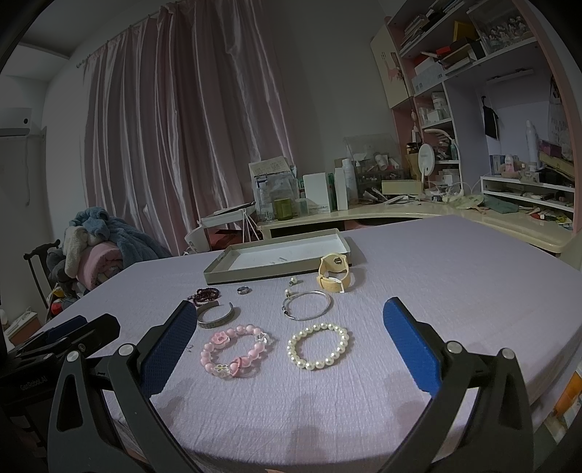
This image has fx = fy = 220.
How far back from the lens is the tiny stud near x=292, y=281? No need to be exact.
38cm

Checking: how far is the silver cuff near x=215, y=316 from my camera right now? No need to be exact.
32cm

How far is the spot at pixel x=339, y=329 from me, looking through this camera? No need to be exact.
24cm

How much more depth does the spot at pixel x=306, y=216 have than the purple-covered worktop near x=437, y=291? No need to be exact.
76cm

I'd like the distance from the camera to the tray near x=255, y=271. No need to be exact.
42cm

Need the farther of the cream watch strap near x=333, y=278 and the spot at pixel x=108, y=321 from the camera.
the cream watch strap near x=333, y=278

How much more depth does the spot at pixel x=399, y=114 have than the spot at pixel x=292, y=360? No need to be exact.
98cm

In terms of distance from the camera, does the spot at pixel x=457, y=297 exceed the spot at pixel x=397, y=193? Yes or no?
no

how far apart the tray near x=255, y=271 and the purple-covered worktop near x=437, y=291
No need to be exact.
32cm

